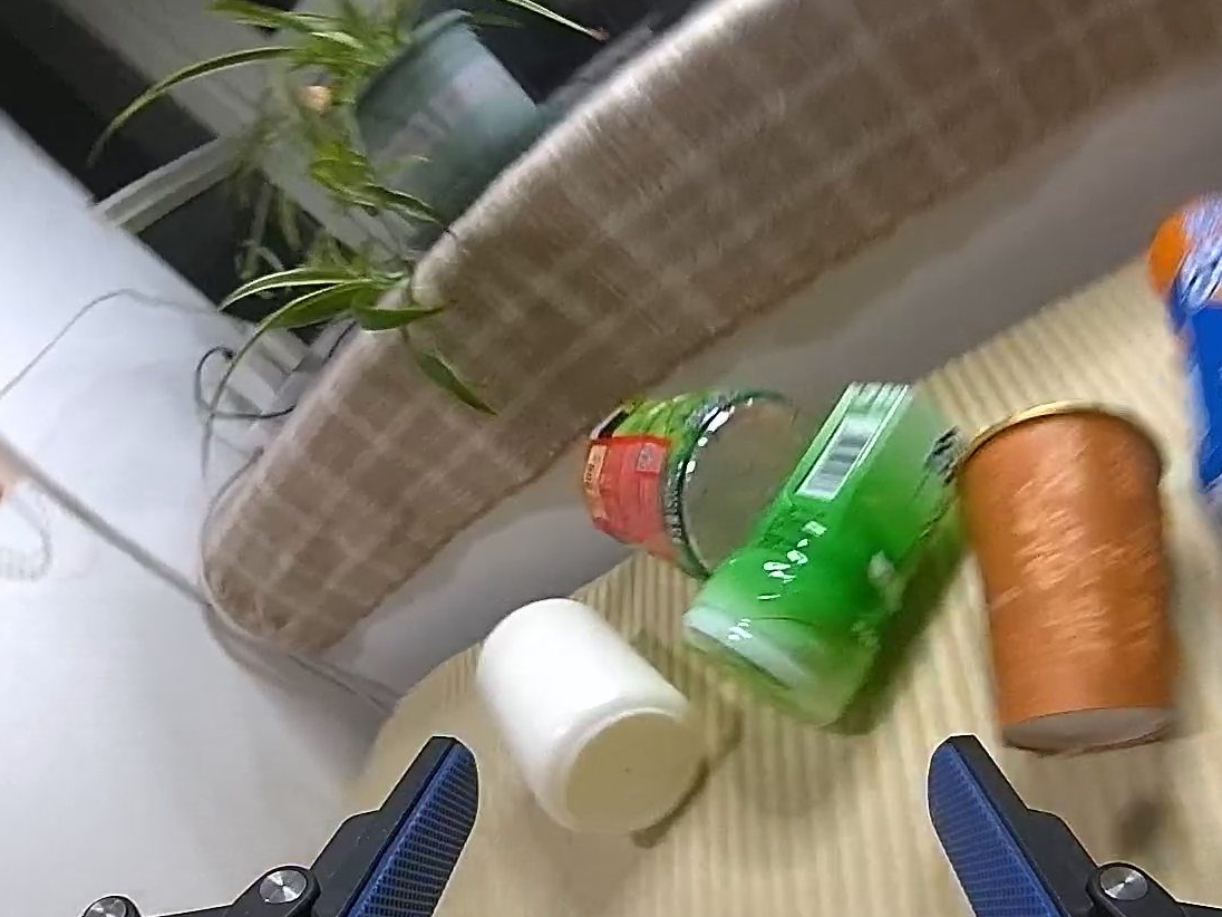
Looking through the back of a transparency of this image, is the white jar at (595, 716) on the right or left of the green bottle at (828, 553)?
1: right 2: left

1

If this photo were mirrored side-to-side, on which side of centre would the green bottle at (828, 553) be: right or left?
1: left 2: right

1

